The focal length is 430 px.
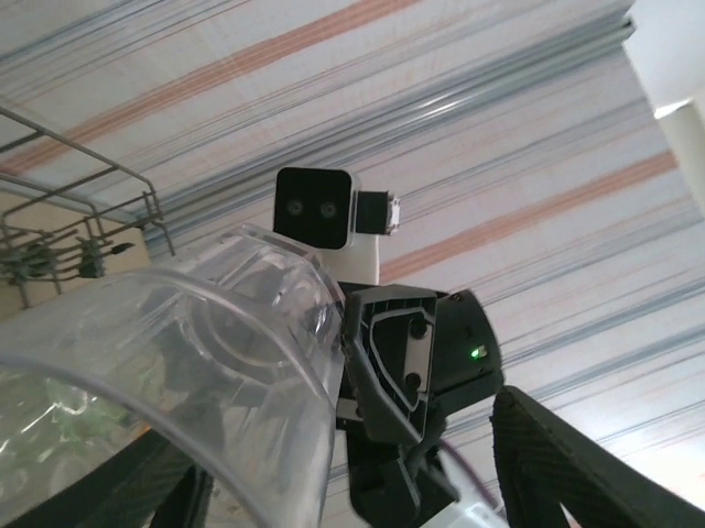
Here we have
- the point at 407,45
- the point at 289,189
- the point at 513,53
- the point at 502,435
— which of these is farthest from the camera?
the point at 513,53

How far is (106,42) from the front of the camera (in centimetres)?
39.5

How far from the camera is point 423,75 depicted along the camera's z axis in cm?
69.1

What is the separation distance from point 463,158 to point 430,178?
0.231ft

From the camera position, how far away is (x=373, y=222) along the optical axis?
225 mm

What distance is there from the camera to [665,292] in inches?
29.31

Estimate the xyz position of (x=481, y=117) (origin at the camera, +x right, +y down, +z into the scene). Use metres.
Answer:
(0.246, -0.265, 0.786)

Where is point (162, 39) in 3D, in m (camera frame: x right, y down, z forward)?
(-0.183, -0.219, 0.419)

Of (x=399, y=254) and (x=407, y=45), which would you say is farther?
(x=399, y=254)

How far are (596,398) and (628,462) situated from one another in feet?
0.385

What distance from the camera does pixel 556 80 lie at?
77.7cm

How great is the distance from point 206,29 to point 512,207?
57.6 cm

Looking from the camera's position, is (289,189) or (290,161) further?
(290,161)

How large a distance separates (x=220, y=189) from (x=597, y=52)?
2.382 feet

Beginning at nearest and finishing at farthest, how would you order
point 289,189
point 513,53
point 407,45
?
point 289,189 → point 407,45 → point 513,53

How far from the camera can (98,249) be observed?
0.455m

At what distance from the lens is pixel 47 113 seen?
17.87 inches

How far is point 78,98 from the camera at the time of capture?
0.451 m

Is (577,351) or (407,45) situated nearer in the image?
(407,45)

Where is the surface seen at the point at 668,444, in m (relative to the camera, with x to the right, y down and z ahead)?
(0.549, 0.316, 0.729)

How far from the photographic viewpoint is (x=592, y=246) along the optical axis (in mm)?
760

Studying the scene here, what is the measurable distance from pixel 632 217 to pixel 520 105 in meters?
0.284

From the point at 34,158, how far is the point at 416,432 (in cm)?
56.7
